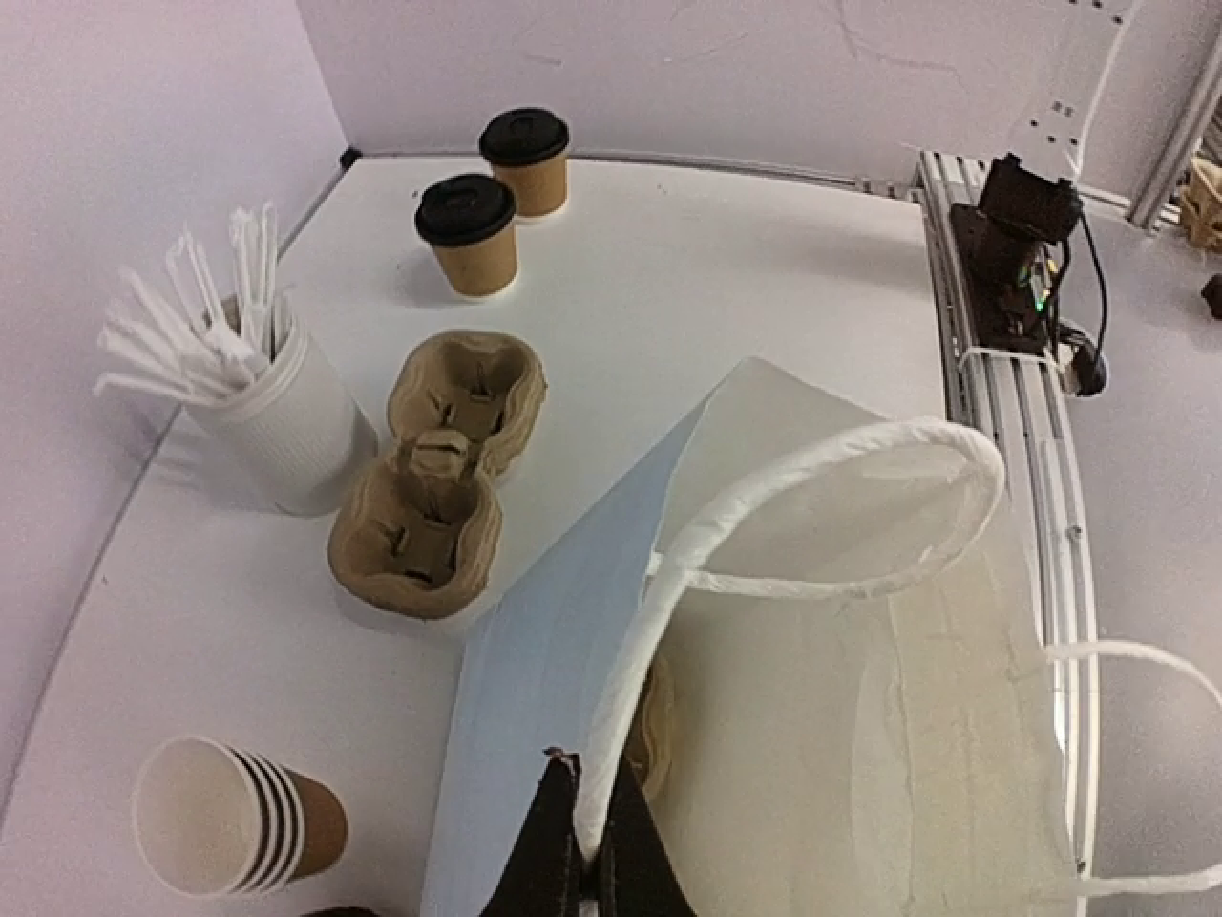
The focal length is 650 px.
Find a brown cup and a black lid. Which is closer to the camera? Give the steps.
Brown cup: at (464, 214), depth ≈ 51.0 cm
Black lid: at (524, 134), depth ≈ 57.1 cm
Compare the depths: 51.0 < 57.1
Closer: brown cup
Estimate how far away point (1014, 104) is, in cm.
53.9
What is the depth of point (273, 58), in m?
0.607
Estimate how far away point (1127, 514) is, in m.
0.400
